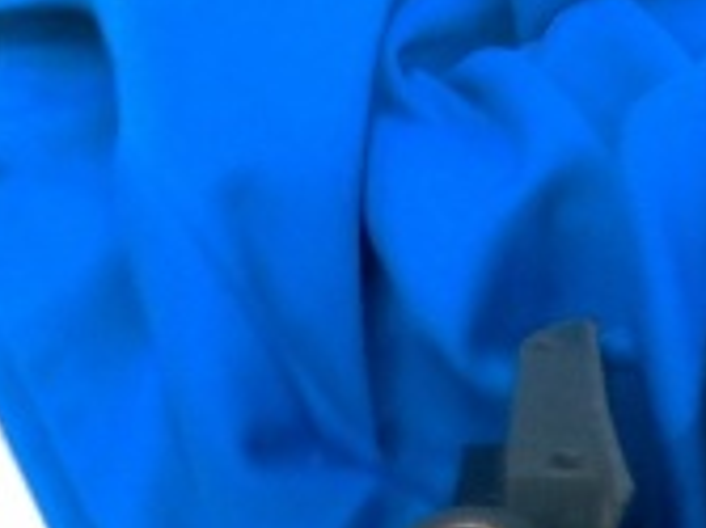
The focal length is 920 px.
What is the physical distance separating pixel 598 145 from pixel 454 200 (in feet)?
0.059

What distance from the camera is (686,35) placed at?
12.0 cm

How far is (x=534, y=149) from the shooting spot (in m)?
0.110

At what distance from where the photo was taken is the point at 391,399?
105 millimetres

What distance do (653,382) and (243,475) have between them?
0.143 ft

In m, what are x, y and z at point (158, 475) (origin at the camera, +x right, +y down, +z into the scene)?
(-0.020, 0.023, 0.104)

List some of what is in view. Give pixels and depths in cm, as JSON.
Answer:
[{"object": "cloth", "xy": [357, 213], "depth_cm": 10.9}]

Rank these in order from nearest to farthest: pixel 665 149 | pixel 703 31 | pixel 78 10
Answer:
pixel 665 149 < pixel 703 31 < pixel 78 10

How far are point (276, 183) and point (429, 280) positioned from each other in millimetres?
22

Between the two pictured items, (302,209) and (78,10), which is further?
(78,10)

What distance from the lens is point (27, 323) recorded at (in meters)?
0.115

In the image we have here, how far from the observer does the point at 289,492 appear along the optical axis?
0.099 m

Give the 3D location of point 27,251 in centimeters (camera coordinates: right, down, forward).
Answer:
(-3.9, -0.1, 12.5)

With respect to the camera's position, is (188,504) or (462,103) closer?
(188,504)

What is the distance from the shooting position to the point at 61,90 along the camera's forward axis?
0.153 meters

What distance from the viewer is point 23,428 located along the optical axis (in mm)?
108

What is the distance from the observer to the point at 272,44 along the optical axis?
0.426 ft

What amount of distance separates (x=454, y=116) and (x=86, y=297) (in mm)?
50
